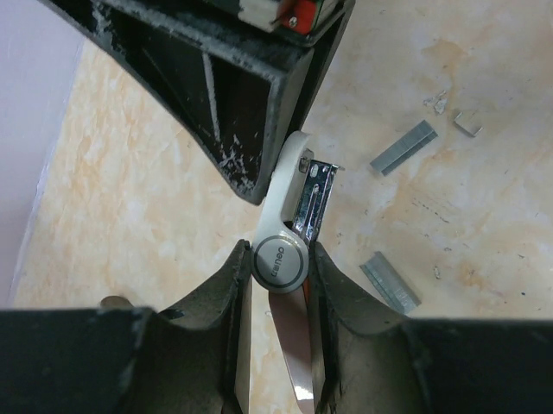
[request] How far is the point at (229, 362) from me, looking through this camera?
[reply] It's 7.3 cm away.
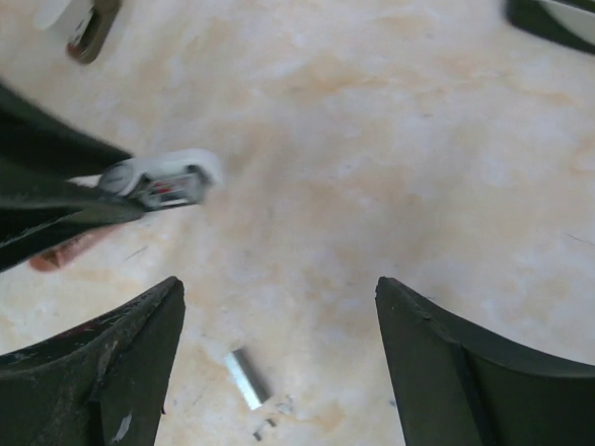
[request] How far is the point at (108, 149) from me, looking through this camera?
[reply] It's 20.0 cm away.
